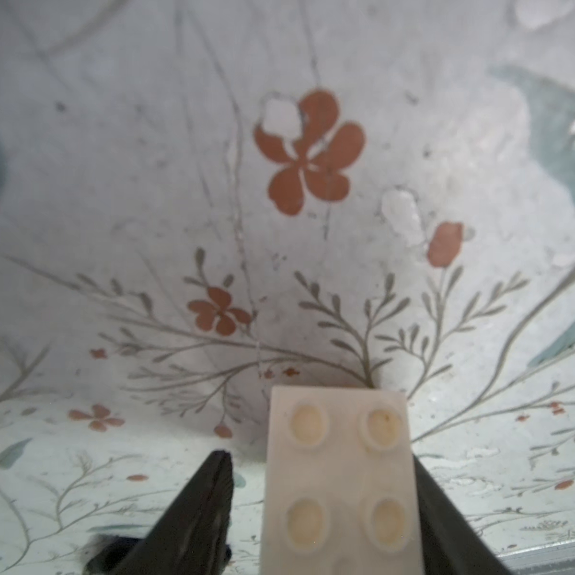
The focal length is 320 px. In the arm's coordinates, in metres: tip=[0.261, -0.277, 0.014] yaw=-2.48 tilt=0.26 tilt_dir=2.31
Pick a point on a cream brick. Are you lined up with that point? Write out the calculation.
Cream brick: pixel (339, 477)
Going straight down, the gripper lands at: (319, 437)
Gap right in the picture ≈ 0.004 m
Gap up in the picture ≈ 0.023 m, ignoring height (the point only appears below the landing spot because of the viewpoint)
Picture right, in the arm's axes = (cos(yaw), sin(yaw)) = (cos(-2.48), sin(-2.48)) = (-0.789, -0.614)
Picture up, in the arm's axes = (-sin(yaw), cos(yaw)) = (0.614, -0.789)
Move = gap right × picture right + gap up × picture up = 0.004 × (-0.789, -0.614) + 0.023 × (0.614, -0.789) = (0.011, -0.021) m
Target = tip + move = (0.261, -0.277) + (0.011, -0.021) = (0.272, -0.298) m
Distance to move = √(0.011² + (-0.021)²) = 0.024 m
Lined up (within 0.02 m)? 0.024 ≥ 0.02, so no
